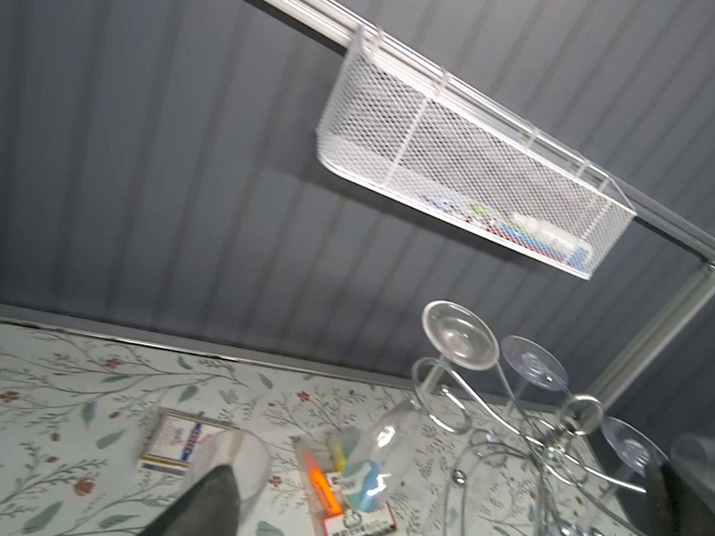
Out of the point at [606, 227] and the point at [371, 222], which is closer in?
Looks like the point at [606, 227].
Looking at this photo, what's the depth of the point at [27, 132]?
Depth: 51.4 centimetres.
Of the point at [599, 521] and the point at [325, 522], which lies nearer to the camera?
Should be the point at [325, 522].
